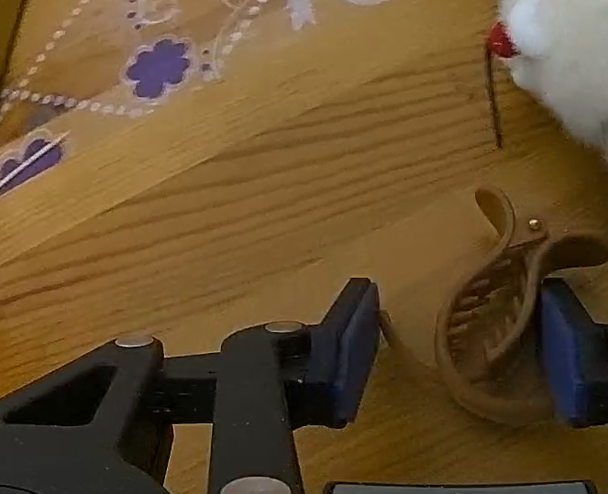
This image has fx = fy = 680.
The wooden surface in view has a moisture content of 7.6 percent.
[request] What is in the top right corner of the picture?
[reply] Something white and fluffy
[request] Need depth of the wooden table at (241,174) from the camera. In inches, please.
[reply] 8.4
[request] What's the depth of point (416,108) in this frame? In inches, please.
[reply] 8.2
[request] distance point (264,493) and the brown hair clip at (507,321)
In inches, please.
[reply] 3.6
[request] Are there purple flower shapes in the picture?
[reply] Yes, at the top left
[request] What depth would a depth sensor at the camera report for point (605,480)? In inches, please.
[reply] 5.9
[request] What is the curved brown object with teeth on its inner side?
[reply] It is a hair claw clip.
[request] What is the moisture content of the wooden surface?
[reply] The wooden surface has a moisture content of 7.6 percent.
